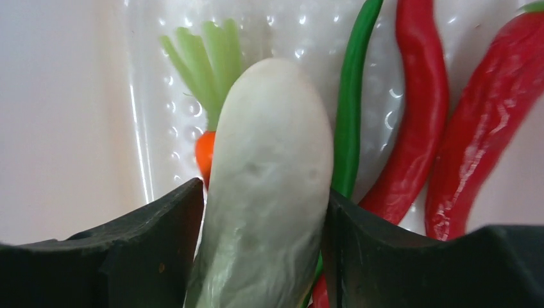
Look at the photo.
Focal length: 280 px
Question: How far must the arm move sideways so the gripper is aligned with the slim green toy pepper located at (353,83) in centimeters? No need to be exact. Leave out the unit. Use signs: + is right.
Answer: 5

Question: How much more forward travel do the fingers need to be level with the slim green toy pepper located at (353,83) in centimeters? No need to be exact. Leave out the unit.
Answer: 4

Question: Under 2 cm from my fingertips to the white toy radish located at (263,192)? Answer yes or no.
Answer: no

